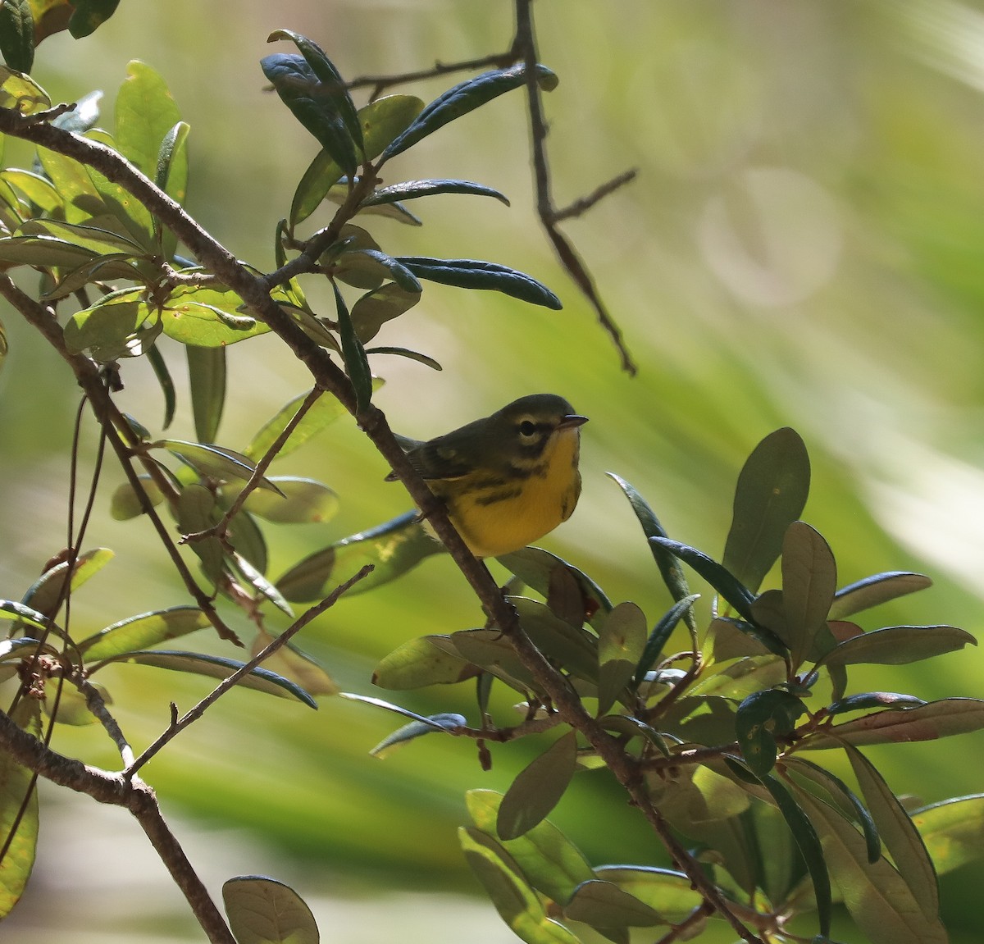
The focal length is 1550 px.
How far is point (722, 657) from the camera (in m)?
0.563
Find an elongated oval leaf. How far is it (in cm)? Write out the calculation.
Position in the image: (466, 102)
Opposite edges: (380, 161), (539, 65)
Span in pixels = √((539 − 380)² + (161 − 65)²) = 186 px
Real span ≈ 6.4 cm
Distance = focal length × real span ÷ span in pixels = 1550 × 6.4 ÷ 186 = 53.3 cm
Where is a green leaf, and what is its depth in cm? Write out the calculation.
Position in the image: (217, 670)
Opposite edges: (105, 660), (316, 702)
Span in pixels = √((316 − 105)² + (702 − 660)²) = 215 px
Real span ≈ 7.8 cm
Distance = focal length × real span ÷ span in pixels = 1550 × 7.8 ÷ 215 = 56.2 cm
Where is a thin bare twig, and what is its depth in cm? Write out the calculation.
Position in the image: (243, 672)
Opposite edges: (123, 775), (371, 564)
Span in pixels = √((371 − 123)² + (775 − 564)²) = 326 px
Real span ≈ 11.0 cm
Distance = focal length × real span ÷ span in pixels = 1550 × 11.0 ÷ 326 = 52.3 cm
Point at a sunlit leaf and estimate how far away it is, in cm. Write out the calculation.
Position in the image: (767, 504)
Opposite edges: (741, 583), (790, 429)
Span in pixels = √((790 − 741)² + (583 − 429)²) = 162 px
Real span ≈ 6.0 cm
Distance = focal length × real span ÷ span in pixels = 1550 × 6.0 ÷ 162 = 57.4 cm
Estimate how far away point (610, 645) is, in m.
0.555
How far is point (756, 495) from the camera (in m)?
0.576
